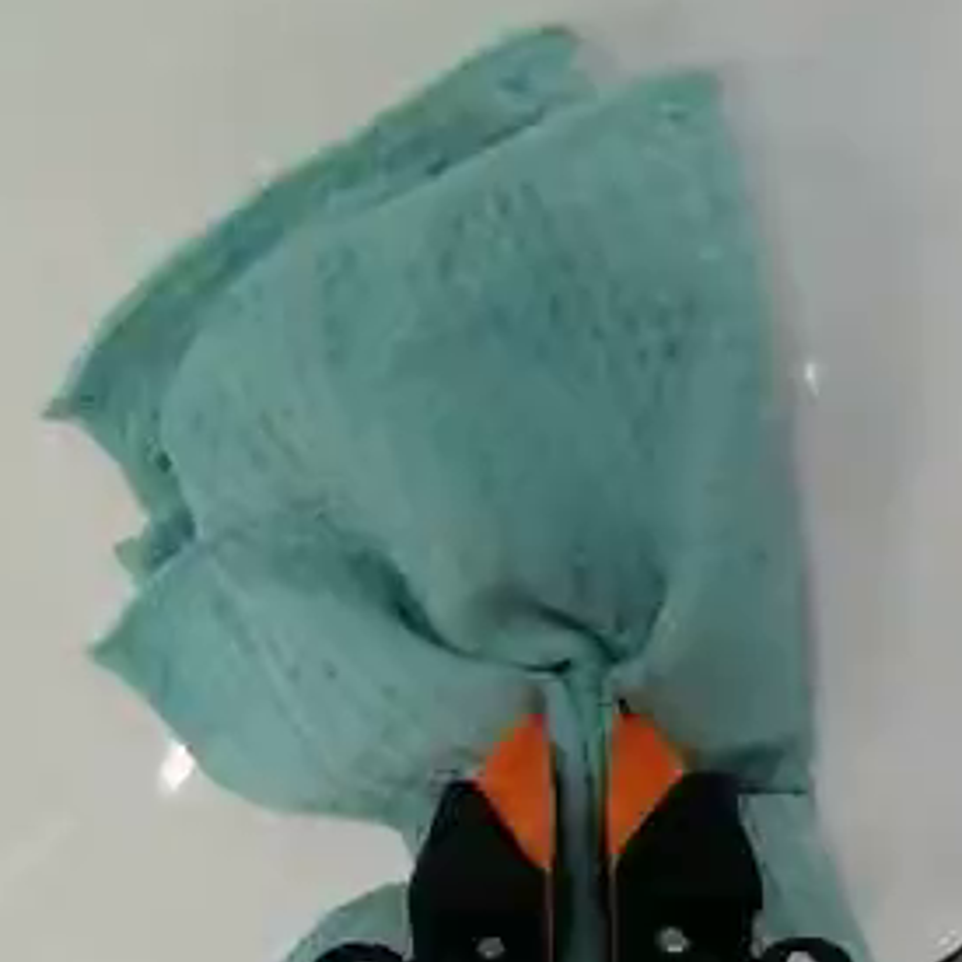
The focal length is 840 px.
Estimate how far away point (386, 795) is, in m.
0.17
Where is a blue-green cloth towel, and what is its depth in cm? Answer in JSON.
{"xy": [439, 418], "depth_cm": 16.5}
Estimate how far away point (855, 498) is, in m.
0.17
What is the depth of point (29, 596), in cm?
27.3
